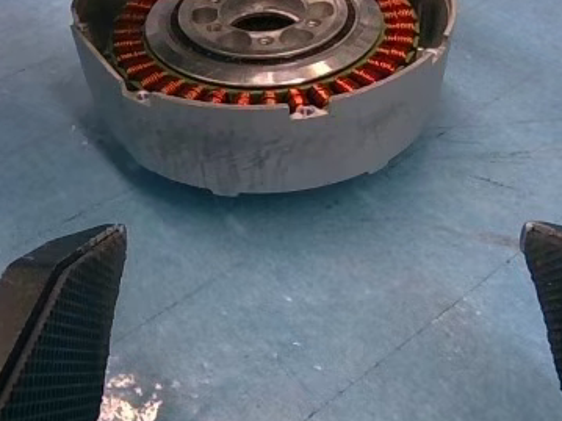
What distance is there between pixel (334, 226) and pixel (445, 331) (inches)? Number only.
1.4
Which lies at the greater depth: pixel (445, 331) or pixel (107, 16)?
pixel (107, 16)
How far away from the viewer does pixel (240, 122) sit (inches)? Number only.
5.2
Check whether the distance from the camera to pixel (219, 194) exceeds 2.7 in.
yes
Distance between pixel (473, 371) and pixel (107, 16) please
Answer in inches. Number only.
5.0
